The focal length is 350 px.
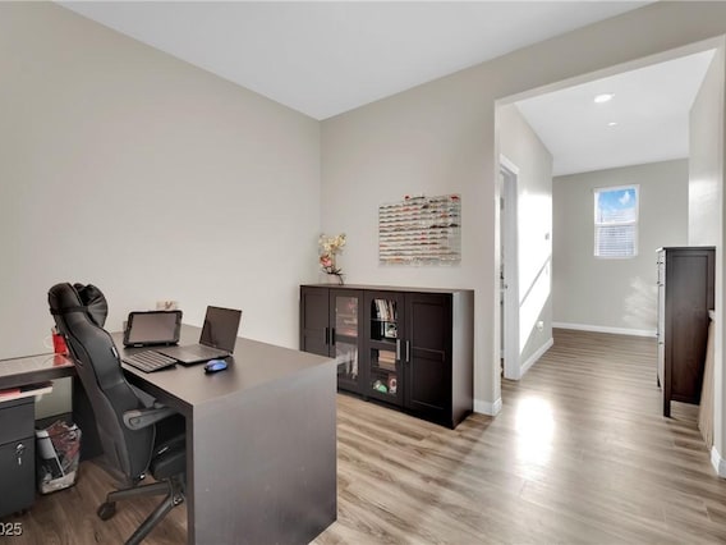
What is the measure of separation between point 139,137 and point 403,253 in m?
2.31

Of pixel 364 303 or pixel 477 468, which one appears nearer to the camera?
pixel 477 468

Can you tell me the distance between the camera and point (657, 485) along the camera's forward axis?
198 centimetres

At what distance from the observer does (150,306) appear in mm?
2582

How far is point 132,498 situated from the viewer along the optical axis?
1679 mm

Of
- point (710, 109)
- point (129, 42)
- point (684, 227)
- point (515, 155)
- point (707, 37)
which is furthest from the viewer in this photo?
point (684, 227)

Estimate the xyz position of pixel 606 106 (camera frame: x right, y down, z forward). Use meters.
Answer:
(2.54, -1.73, 3.70)

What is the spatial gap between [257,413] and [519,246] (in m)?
3.41

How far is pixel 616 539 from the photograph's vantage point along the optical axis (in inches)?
62.7

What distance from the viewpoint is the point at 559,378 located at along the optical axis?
12.6 feet

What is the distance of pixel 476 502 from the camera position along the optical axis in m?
1.84

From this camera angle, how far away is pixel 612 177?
20.8ft

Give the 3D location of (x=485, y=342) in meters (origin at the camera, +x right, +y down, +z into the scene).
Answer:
(1.01, 0.57, 2.92)

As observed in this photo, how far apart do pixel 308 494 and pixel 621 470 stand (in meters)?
1.88

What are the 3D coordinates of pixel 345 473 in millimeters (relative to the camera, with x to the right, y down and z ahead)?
(-102, 1185, 2077)

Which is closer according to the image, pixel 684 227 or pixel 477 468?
pixel 477 468

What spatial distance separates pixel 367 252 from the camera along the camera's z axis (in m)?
3.65

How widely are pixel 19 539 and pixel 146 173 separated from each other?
217cm

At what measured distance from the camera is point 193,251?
2.85m

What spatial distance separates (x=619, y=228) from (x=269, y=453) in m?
7.17

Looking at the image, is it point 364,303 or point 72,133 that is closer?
point 72,133

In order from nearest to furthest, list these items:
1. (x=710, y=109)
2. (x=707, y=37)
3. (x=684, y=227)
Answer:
1. (x=707, y=37)
2. (x=710, y=109)
3. (x=684, y=227)

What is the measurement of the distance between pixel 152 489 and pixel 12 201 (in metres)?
1.78
